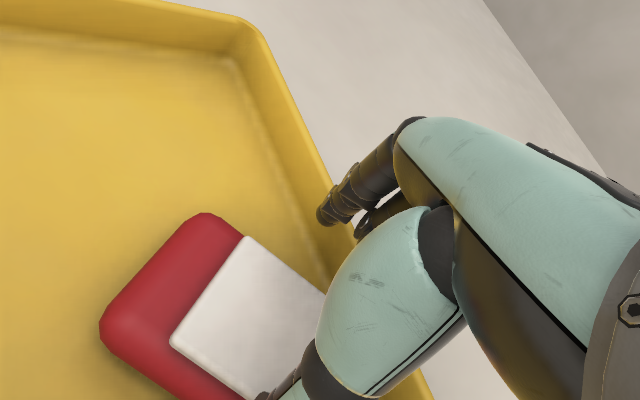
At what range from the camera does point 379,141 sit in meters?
0.391

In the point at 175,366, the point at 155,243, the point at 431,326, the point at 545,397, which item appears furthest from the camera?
the point at 155,243

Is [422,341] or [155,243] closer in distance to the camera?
[422,341]

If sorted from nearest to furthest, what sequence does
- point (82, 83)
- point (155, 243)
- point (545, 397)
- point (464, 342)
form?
point (545, 397), point (155, 243), point (82, 83), point (464, 342)

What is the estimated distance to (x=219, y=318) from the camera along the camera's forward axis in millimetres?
176

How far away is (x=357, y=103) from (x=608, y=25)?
3.890ft

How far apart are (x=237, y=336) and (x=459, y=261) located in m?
0.123

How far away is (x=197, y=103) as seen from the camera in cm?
27.8

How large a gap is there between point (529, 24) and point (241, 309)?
4.913 ft

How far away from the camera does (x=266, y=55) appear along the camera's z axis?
0.288m

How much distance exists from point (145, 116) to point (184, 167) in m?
0.039

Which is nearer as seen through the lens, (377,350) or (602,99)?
(377,350)

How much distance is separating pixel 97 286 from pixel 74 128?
0.087 metres

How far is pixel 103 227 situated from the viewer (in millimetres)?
205

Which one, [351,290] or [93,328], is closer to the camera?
[351,290]

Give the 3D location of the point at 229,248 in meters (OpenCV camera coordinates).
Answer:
(-0.043, 0.023, 0.204)

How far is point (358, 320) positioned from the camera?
94 mm

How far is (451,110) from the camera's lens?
1.669 ft

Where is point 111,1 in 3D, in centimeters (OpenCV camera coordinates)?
(-11.6, -11.1, 23.7)

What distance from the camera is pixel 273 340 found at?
184 millimetres

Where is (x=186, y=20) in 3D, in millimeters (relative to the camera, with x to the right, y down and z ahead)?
(-84, -113, 269)

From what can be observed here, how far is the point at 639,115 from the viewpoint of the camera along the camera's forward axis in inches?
45.99

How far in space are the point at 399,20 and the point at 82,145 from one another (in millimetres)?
459
